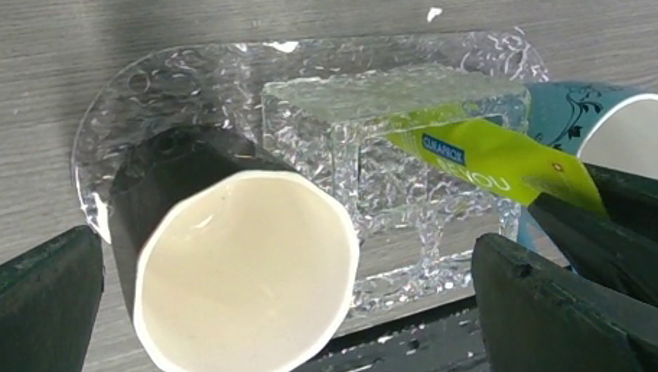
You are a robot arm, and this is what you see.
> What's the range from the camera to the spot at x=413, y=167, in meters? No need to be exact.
0.27 m
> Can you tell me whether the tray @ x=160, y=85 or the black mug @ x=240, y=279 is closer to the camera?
the black mug
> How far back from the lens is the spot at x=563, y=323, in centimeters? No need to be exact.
10 cm
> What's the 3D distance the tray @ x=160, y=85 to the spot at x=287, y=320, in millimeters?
133 mm
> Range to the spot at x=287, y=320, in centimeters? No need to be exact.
24 cm
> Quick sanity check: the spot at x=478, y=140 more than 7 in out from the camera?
yes
